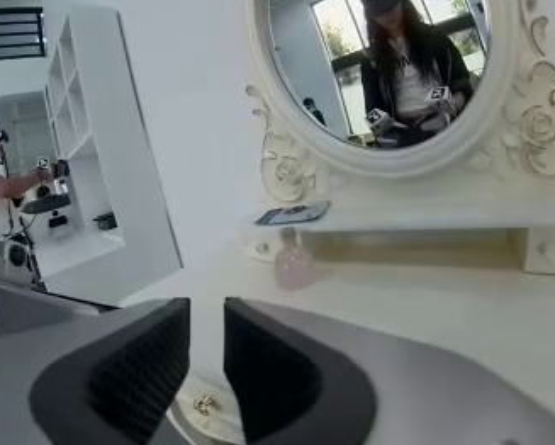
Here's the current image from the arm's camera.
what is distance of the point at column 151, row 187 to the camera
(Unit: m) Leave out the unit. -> 1.071
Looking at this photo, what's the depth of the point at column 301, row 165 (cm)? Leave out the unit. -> 59.3
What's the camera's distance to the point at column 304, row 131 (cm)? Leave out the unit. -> 54.3
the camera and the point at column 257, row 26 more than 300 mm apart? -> yep
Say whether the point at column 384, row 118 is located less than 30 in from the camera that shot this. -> yep
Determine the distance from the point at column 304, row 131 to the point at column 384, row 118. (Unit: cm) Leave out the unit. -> 16.6
